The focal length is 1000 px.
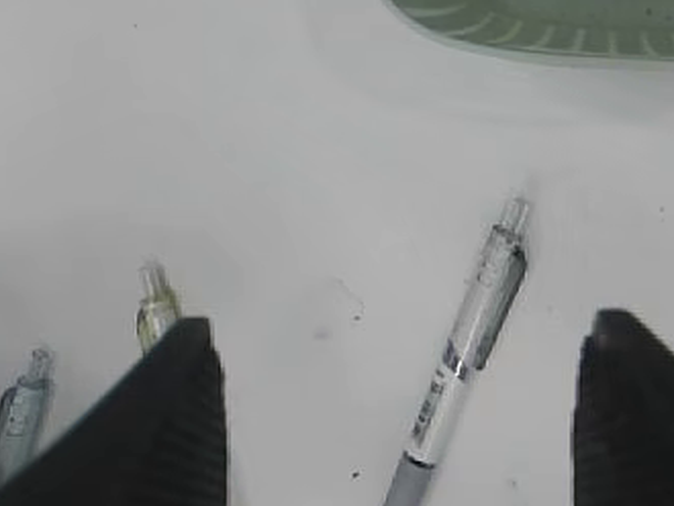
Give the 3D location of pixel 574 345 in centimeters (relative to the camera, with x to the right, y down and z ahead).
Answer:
(8.1, 3.1, 34.1)

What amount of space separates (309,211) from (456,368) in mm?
75

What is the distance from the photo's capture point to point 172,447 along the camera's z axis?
9.8 cm

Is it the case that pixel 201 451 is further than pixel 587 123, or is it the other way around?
pixel 587 123

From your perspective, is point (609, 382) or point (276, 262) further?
point (276, 262)

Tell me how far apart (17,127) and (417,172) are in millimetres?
152

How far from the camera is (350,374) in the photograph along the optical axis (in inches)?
14.28

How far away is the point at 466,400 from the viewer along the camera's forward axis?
0.353 meters

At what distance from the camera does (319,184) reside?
1.164 feet

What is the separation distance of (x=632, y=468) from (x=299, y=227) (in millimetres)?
267

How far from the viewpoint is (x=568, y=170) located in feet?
1.091

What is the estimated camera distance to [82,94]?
0.372 meters

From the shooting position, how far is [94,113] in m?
0.372

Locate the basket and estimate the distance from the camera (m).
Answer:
(664,29), 0.310 m

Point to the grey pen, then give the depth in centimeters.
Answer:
[450, 386], 34.4 centimeters

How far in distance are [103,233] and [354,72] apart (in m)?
0.112

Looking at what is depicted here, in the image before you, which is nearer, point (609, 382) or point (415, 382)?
point (609, 382)

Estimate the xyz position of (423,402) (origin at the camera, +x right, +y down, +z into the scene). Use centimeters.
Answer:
(3.0, 5.1, 35.0)

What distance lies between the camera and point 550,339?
34.3cm
